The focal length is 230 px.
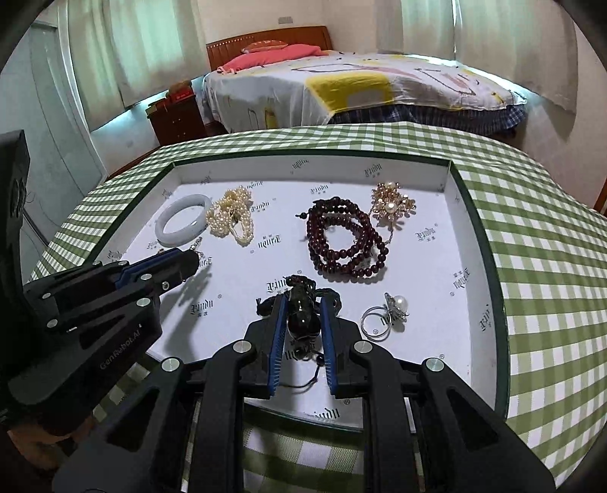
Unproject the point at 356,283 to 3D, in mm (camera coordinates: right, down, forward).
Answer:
(34, 26, 151)

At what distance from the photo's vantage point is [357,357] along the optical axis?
7.3cm

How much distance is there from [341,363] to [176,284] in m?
0.11

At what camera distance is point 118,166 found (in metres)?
1.82

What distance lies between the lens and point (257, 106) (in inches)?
25.87

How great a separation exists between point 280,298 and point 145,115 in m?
2.57

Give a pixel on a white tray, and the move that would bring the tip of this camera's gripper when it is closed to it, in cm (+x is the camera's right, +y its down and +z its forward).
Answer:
[470, 235], offset (11.8, -4.3, 0.7)

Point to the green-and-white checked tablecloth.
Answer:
(550, 235)

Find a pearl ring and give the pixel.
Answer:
(383, 317)

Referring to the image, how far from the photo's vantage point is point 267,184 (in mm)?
245

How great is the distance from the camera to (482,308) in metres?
0.11

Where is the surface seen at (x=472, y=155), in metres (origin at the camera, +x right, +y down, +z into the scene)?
(0.280, -0.148, 0.293)

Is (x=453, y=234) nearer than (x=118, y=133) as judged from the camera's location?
Yes

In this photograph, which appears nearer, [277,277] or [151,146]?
[277,277]

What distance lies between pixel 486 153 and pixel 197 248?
45.2 centimetres

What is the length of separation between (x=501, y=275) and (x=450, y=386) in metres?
0.14

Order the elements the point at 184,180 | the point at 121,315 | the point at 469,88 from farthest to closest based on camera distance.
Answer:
the point at 469,88 → the point at 184,180 → the point at 121,315

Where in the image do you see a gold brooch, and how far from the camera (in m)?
(393, 207), 0.173 m

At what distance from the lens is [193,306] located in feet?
0.51

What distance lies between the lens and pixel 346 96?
16.86 inches

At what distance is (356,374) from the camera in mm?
67
